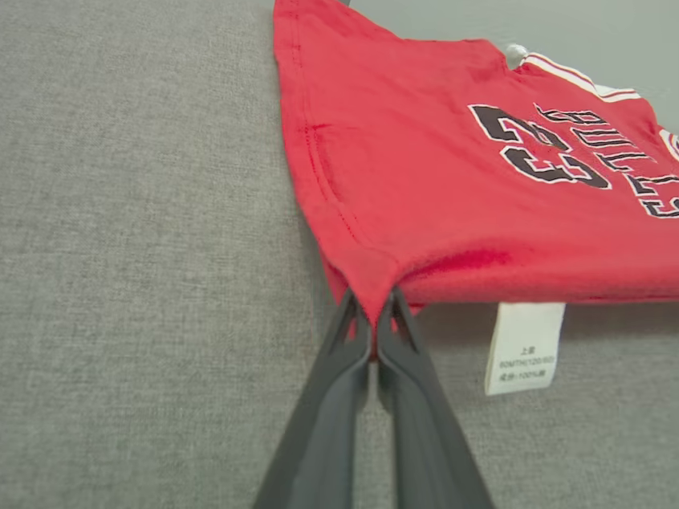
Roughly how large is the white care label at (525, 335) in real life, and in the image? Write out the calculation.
Actual size ≈ 3.0 cm
Opposite edges: (517, 390), (530, 303)
Size in pixels = √((530 - 517)² + (390 - 303)²) = 88 px
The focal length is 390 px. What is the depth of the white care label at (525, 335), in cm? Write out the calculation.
Depth = focal length × actual size / size in pixels = 390 × 3.0 / 88 = 13.3 cm
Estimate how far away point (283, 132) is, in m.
0.206
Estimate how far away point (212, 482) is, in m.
0.117
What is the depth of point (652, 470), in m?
0.170
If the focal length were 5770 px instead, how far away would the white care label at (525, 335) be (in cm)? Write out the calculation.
Depth = focal length × actual size / size in pixels = 5770 × 3.0 / 88 = 196.7 cm
